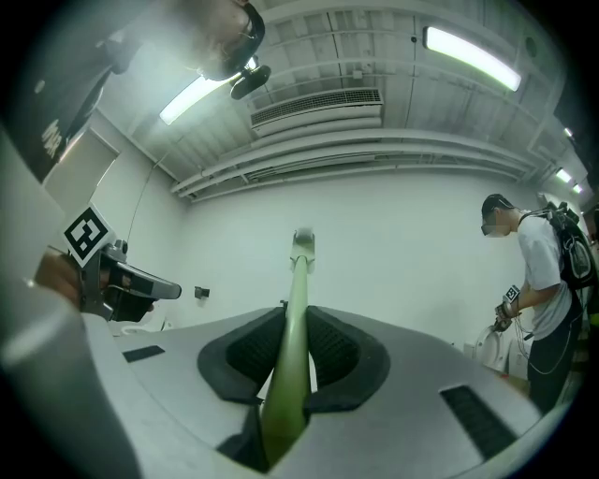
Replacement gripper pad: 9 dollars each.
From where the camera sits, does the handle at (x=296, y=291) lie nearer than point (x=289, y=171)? yes
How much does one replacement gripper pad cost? 9 dollars
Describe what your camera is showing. A fisheye view from a gripper shows a long green rod between dark jaws in a white-walled room, with a person on each side and lights on the ceiling.
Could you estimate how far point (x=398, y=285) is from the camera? 39.8 in
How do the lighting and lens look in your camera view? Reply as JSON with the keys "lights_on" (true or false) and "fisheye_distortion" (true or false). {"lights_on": true, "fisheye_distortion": true}
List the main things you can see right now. Two people, a green rod, gripper jaws, black-and-white markers, ceiling lights, an air vent
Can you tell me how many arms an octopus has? Eight arms
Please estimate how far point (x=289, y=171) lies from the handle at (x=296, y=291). 74.5 in
